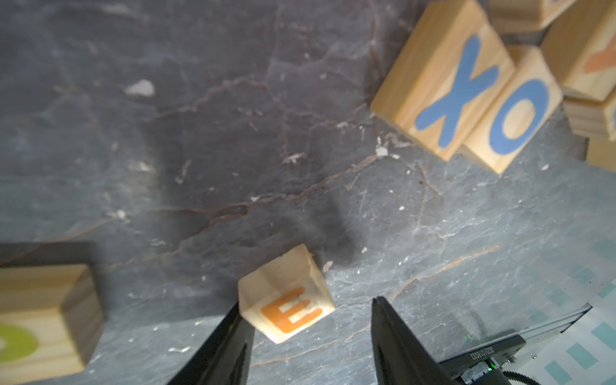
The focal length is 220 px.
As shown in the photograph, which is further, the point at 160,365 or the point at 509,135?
the point at 160,365

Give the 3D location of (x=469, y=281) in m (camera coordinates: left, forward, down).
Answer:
(-0.118, 0.160, 0.065)

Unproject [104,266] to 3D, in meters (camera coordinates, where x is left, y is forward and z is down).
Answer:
(0.064, 0.067, 0.023)

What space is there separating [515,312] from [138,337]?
0.346 meters

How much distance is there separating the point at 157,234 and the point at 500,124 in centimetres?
11.5

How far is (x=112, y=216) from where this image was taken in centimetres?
6.1

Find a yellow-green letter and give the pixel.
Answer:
(27, 343)

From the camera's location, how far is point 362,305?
12.8cm

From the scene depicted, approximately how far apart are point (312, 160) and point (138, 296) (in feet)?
0.249

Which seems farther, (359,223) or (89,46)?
(359,223)

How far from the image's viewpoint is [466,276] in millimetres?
155

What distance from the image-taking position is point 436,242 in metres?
0.120

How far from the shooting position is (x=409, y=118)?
0.058 meters

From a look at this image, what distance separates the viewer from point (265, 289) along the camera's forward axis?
0.080 metres

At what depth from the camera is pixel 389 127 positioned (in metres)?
0.075

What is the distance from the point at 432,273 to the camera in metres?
0.136

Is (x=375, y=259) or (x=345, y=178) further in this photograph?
(x=375, y=259)

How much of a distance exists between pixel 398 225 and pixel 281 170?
65 millimetres
